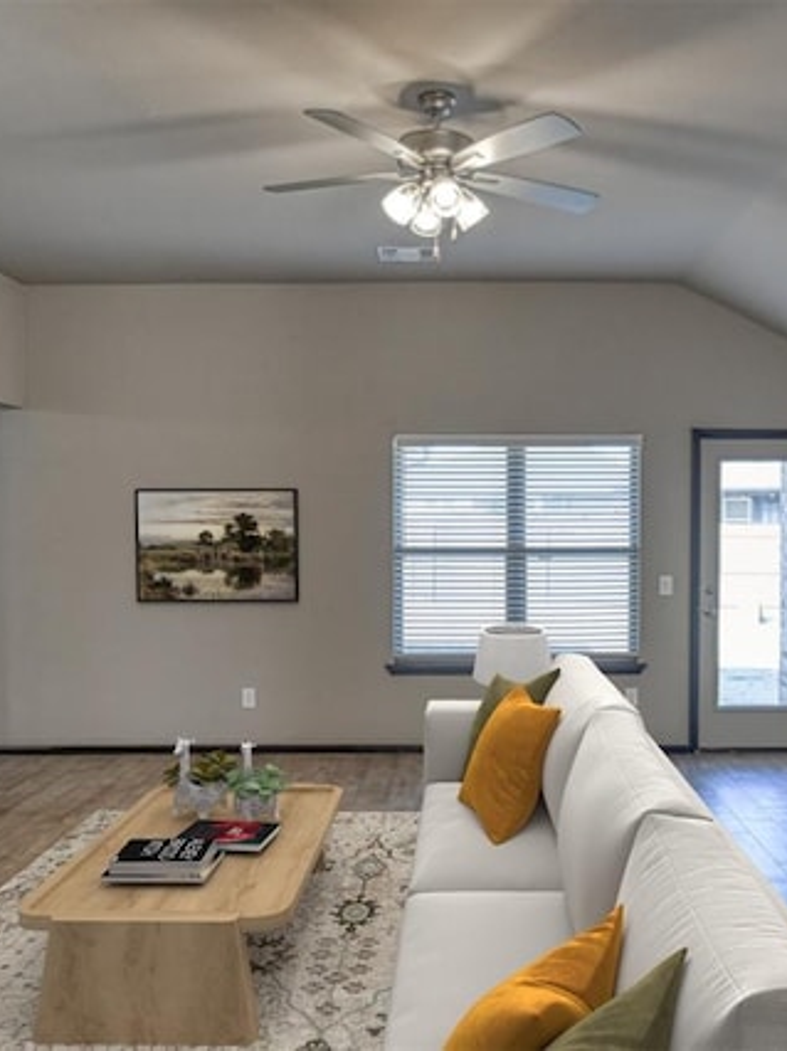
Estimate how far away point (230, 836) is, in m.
2.705
